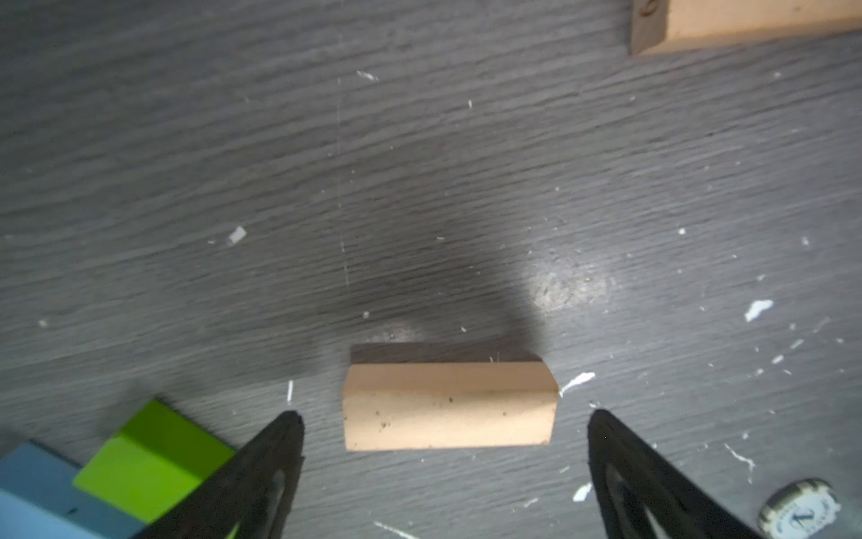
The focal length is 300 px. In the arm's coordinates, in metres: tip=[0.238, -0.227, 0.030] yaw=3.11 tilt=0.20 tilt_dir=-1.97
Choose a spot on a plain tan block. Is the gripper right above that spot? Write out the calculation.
Plain tan block: pixel (408, 405)
Spot straight below the gripper: (435, 412)
Error right in the image ≈ -0.009 m
Error up in the image ≈ 0.003 m
Image right, in the arm's axes = (cos(yaw), sin(yaw)) = (cos(3.11), sin(3.11)) = (-1.000, 0.032)
Image up, in the arm's axes = (-sin(yaw), cos(yaw)) = (-0.032, -1.000)
Move = error right × image right + error up × image up = -0.009 × (-1.000, 0.032) + 0.003 × (-0.032, -1.000) = (0.009, -0.003) m
Goal = tip + move = (0.238, -0.227) + (0.009, -0.003) = (0.247, -0.230) m
Distance to move = √(0.009² + (-0.003)²) = 0.009 m
Lined up (within 0.02 m)? 0.009 < 0.02, so yes
